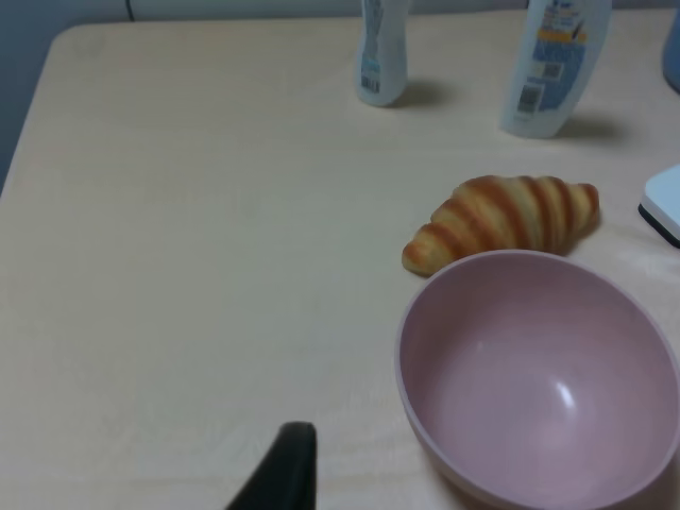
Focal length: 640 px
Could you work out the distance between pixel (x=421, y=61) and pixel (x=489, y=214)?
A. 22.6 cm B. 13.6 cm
A
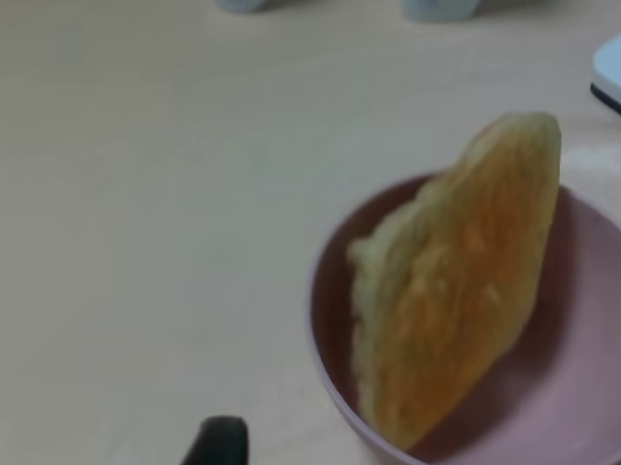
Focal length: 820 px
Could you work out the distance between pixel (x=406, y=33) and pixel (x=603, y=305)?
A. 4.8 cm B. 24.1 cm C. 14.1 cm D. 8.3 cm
B
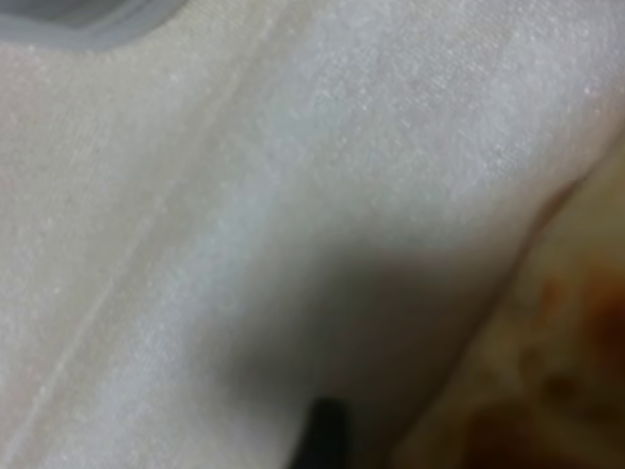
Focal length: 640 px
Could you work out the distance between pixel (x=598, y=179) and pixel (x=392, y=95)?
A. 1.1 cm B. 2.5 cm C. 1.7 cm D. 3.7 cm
D
